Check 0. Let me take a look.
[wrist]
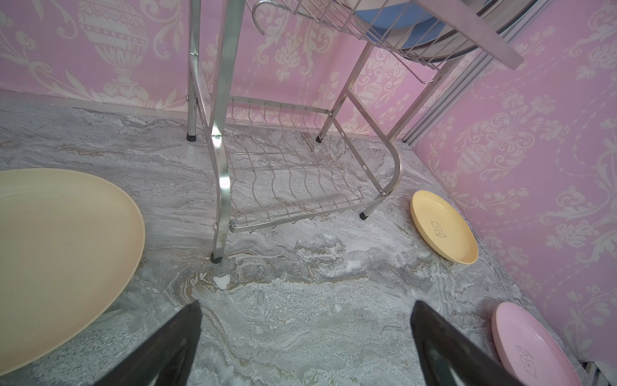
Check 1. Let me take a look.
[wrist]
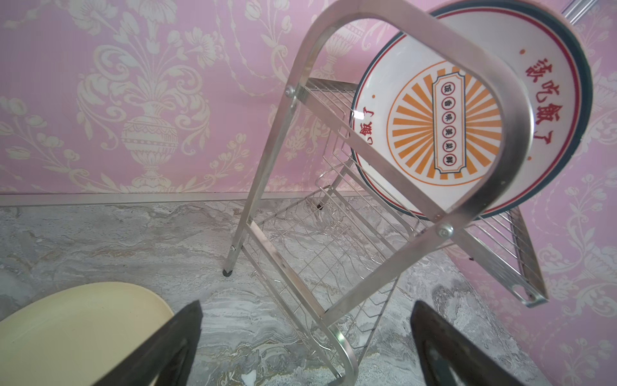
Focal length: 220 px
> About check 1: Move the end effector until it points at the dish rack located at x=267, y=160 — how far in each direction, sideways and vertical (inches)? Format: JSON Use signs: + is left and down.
{"left_in": 1.6, "down_in": -0.3}
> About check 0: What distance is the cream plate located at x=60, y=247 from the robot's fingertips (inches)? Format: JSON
{"estimate_in": 12.1}
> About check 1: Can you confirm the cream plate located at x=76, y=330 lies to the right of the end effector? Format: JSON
{"estimate": false}
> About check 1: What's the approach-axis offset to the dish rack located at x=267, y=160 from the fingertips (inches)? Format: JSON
{"estimate_in": 6.6}
